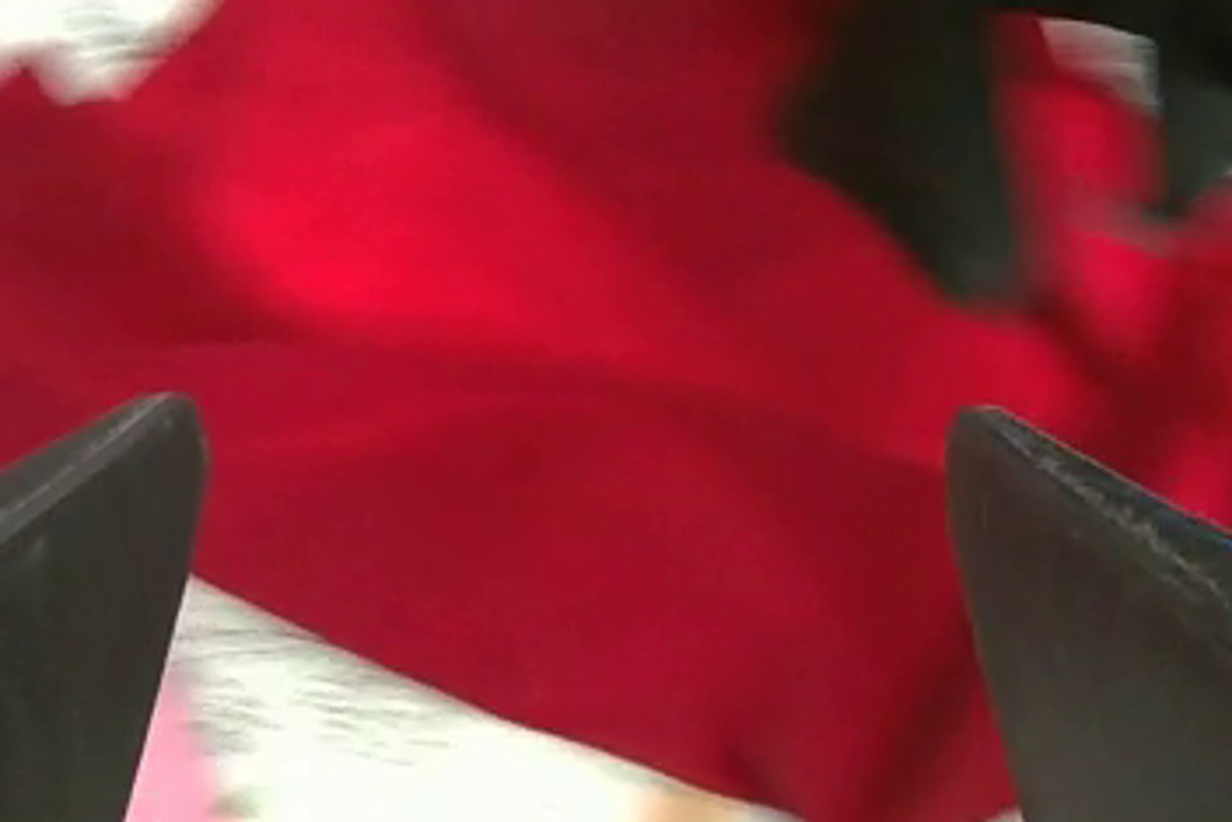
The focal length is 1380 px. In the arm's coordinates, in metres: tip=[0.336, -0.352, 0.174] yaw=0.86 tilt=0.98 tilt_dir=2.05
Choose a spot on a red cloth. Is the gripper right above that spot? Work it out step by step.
Red cloth: pixel (575, 397)
Spot straight below the gripper: (237, 363)
Offset right in the image ≈ 0.073 m
Offset up in the image ≈ -0.008 m
Image right, in the arm's axes = (cos(yaw), sin(yaw)) = (cos(0.86), sin(0.86)) = (0.652, 0.758)
Image up, in the arm's axes = (-sin(yaw), cos(yaw)) = (-0.758, 0.652)
Move = offset right × image right + offset up × image up = 0.073 × (0.652, 0.758) + (-0.008) × (-0.758, 0.652) = (0.054, 0.050) m
New position = tip + move = (0.336, -0.352) + (0.054, 0.050) = (0.390, -0.302) m
Length of the move = √(0.054² + 0.050²) = 0.074 m
Lined up (within 0.02 m)? 0.074 ≥ 0.02, so no
